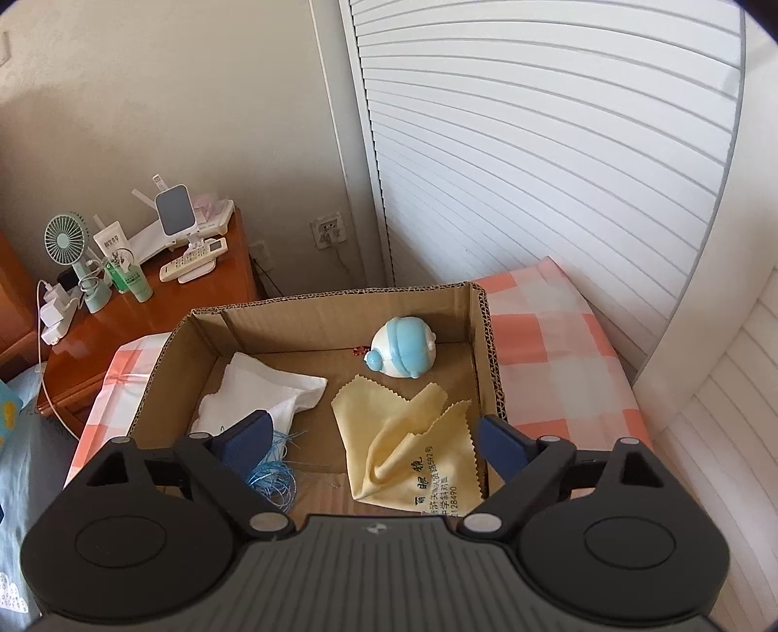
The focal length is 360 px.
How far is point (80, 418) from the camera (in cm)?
48.3
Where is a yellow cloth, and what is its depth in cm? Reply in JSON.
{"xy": [409, 453], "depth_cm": 20.0}
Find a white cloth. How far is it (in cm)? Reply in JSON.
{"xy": [249, 387], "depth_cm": 28.8}
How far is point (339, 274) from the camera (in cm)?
104.4
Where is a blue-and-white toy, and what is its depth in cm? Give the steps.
Position in the image: (403, 345)
Edge pixels: (371, 346), (435, 348)
Size in pixels = √((435 - 371)² + (348 - 346)²) = 64 px
Physical size ≈ 4.8 cm
Distance = focal length × physical size / size in pixels = 360 × 4.8 / 64 = 27.0 cm
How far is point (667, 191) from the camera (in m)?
0.194
